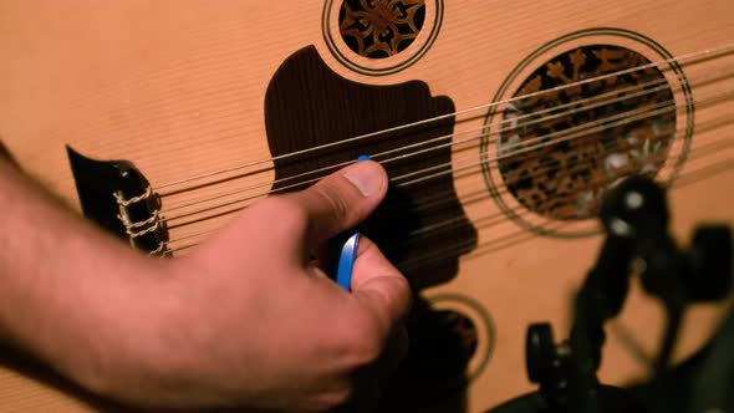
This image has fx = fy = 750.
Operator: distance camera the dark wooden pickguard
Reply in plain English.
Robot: The camera sees the dark wooden pickguard at a depth of 37.8 centimetres.
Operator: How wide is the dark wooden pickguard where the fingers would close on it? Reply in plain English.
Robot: Width-wise, the dark wooden pickguard comes in at 9.8 centimetres.
